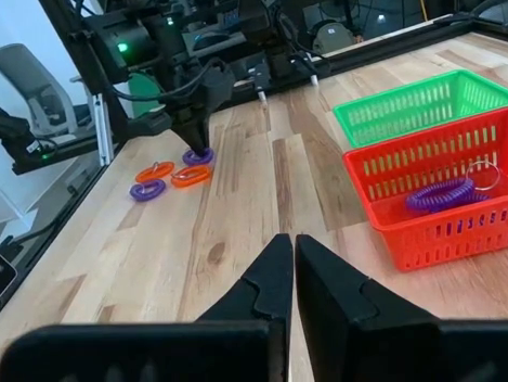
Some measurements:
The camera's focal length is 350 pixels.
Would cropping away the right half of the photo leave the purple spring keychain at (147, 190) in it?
yes
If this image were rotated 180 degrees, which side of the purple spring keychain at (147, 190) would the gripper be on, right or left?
left
